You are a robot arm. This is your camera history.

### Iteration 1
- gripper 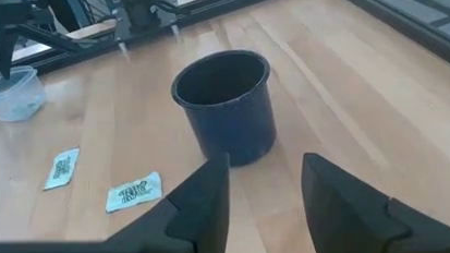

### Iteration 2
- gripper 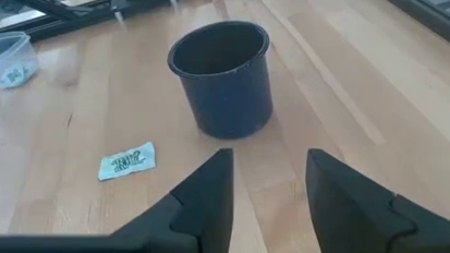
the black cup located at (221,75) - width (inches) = 3
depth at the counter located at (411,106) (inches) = 14
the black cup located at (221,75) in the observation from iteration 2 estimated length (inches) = 5
